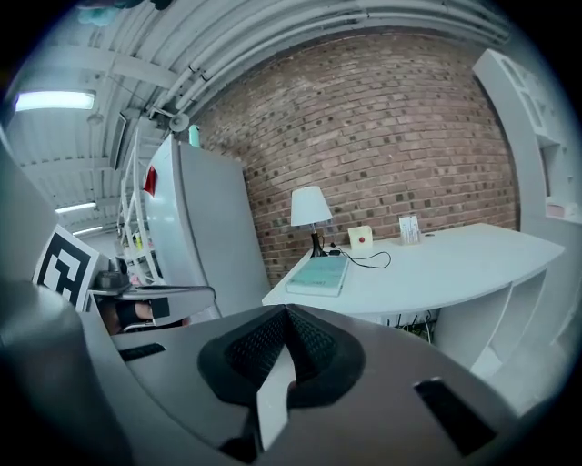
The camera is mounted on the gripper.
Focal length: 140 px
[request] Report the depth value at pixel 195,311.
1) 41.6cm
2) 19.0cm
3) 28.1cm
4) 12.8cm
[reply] 4)
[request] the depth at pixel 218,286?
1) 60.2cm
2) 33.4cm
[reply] 1)
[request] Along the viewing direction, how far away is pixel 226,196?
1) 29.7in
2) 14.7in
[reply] 1)
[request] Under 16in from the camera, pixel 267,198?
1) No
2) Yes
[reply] 1)
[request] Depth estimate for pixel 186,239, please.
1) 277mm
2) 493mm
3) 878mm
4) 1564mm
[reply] 2)
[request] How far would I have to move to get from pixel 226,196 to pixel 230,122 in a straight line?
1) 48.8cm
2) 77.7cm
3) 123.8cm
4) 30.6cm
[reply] 2)
